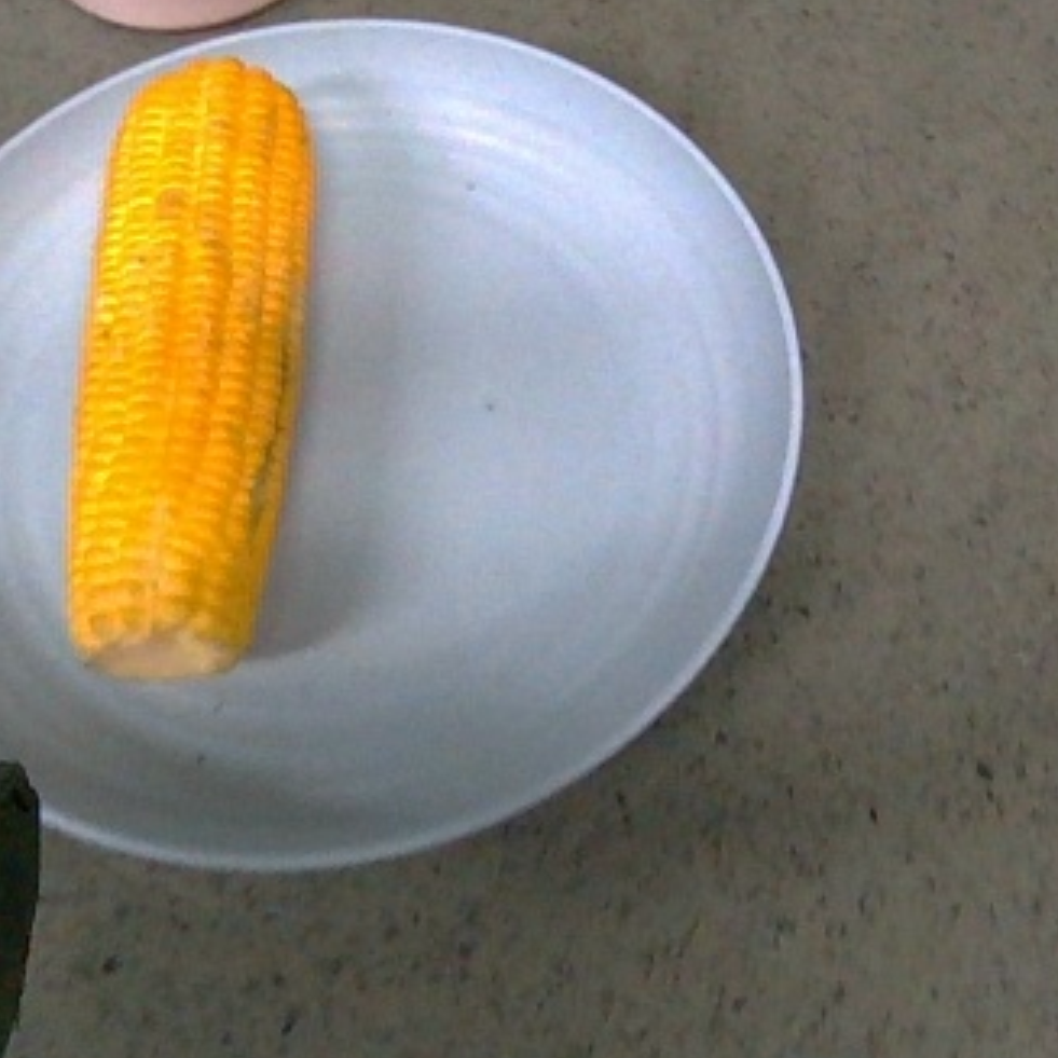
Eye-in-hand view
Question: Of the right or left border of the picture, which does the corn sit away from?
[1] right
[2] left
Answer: 1

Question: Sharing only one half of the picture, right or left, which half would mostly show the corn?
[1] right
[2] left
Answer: 2

